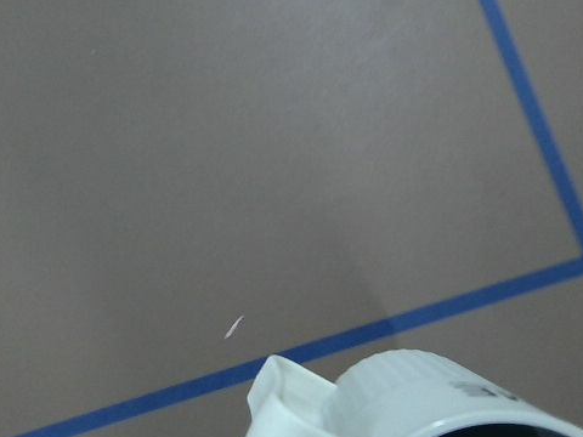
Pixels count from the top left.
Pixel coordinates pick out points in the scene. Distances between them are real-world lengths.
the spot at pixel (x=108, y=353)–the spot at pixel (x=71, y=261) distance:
0.060 metres
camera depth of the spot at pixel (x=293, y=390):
0.207 metres
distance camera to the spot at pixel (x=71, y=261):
0.338 metres
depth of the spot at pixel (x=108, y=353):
0.327 metres
